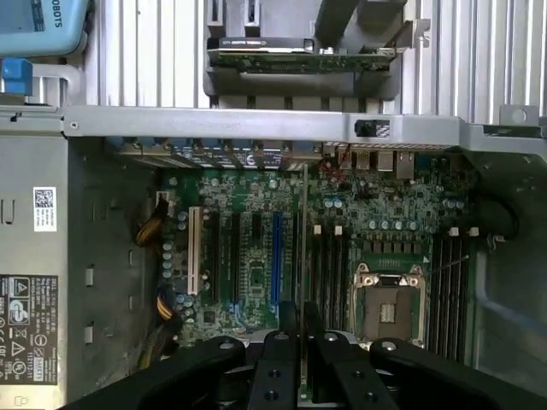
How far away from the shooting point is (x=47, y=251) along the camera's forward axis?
0.191m

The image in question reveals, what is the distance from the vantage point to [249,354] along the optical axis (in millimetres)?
104

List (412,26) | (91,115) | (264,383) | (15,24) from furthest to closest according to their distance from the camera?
(15,24) → (412,26) → (91,115) → (264,383)

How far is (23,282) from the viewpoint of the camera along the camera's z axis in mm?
191

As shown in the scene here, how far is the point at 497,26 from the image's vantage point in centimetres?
36.4

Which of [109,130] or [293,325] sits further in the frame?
[109,130]

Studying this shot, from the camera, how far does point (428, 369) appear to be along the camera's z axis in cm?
8.8

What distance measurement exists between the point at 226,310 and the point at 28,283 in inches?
7.44

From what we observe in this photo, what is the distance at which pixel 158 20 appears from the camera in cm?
35.3

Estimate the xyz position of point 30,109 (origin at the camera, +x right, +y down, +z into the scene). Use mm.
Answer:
(-138, -56, 189)

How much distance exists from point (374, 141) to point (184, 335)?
27.1cm

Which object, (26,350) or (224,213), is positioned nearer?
(26,350)

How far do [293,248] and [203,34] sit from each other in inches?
9.54

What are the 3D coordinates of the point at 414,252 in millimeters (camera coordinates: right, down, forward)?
(143, 44, 338)

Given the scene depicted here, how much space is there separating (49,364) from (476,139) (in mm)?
289

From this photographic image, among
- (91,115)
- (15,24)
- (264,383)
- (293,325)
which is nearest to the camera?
(264,383)

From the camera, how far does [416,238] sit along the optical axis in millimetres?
343

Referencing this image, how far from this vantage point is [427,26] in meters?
0.233

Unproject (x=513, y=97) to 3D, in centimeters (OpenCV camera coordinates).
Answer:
(26.4, -12.2, 36.5)

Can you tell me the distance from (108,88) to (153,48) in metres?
0.064

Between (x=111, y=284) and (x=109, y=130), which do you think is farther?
(x=111, y=284)

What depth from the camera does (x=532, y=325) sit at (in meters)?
0.274

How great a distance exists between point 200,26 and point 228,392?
36.2 centimetres
